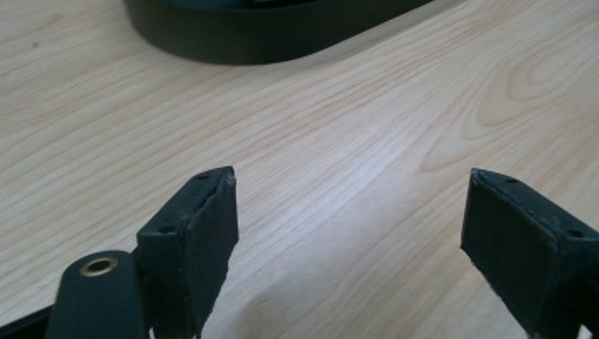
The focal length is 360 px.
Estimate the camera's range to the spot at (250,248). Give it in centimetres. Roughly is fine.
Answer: 13 centimetres.
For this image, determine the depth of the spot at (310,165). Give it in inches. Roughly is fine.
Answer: 6 inches.
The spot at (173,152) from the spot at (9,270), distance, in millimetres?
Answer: 68 millimetres.
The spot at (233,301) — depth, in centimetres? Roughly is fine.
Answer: 12 centimetres.
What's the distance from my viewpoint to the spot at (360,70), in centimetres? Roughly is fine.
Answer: 20 centimetres.
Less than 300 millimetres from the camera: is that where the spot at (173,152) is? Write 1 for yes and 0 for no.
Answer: 1
